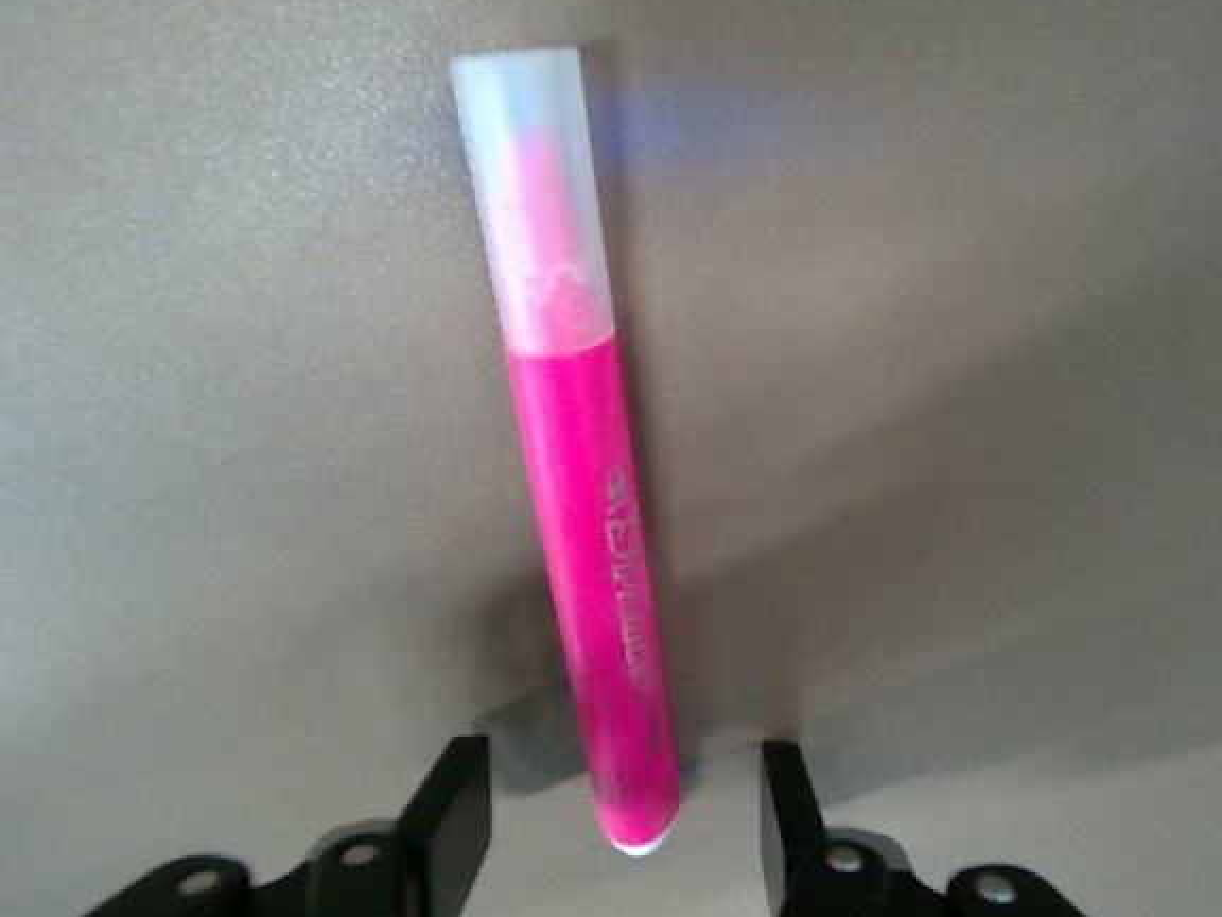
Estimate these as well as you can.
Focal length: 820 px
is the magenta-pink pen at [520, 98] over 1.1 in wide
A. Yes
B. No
B.
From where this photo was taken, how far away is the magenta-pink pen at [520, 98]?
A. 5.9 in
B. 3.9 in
B.
